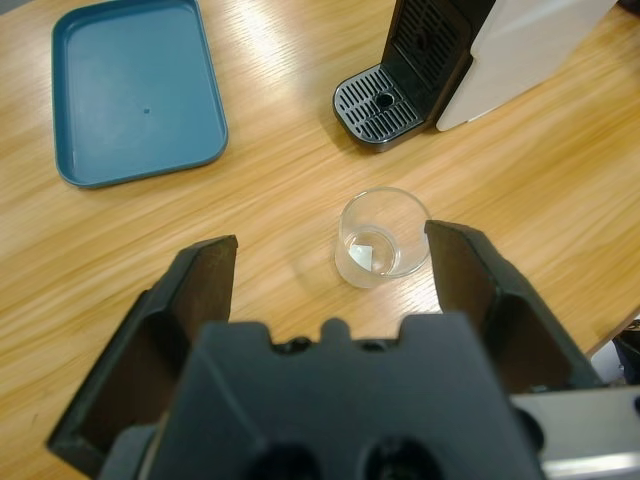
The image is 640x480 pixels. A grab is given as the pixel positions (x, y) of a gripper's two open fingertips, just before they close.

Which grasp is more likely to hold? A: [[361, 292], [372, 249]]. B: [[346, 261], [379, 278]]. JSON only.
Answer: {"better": "A", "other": "too_narrow"}

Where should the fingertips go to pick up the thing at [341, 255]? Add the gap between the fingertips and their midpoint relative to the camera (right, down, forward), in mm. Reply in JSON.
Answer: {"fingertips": [[325, 239], [398, 299]], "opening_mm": 81, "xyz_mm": [29, 8, 254]}

